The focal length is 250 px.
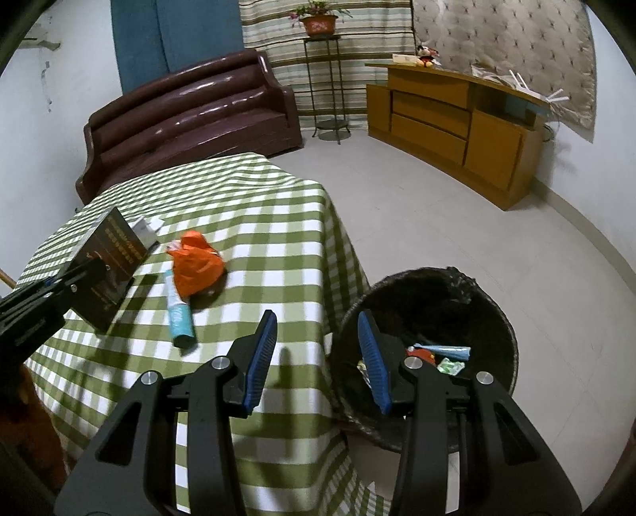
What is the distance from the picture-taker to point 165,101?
1.521 m

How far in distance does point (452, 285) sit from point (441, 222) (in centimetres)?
92.3

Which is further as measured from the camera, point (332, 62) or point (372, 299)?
point (332, 62)

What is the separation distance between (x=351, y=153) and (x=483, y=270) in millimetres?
1279

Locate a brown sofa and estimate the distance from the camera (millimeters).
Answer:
(191, 119), 1636 millimeters

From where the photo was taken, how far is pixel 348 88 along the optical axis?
70.95 inches

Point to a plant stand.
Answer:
[322, 38]

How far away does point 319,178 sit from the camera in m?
1.479

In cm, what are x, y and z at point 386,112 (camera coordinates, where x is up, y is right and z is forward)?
(110.5, 52.2, 160.0)

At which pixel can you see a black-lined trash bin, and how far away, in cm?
(429, 349), 31.3 cm

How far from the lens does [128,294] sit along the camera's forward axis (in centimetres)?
18.4

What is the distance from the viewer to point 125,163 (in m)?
1.517

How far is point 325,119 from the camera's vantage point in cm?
198.3

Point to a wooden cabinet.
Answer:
(457,123)

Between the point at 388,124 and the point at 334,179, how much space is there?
2.406 ft

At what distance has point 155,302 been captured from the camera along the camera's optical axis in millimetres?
175

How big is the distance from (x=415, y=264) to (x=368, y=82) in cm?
178.6

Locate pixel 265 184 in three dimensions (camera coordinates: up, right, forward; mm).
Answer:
(101, -74, 328)

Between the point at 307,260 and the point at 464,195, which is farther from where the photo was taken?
the point at 464,195

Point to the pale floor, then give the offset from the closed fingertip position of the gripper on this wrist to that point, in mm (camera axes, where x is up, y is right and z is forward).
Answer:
(417,206), offset (293, 514, 1047)

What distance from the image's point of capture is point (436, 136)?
129.8cm

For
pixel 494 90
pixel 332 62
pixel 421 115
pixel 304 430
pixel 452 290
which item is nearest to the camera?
pixel 304 430
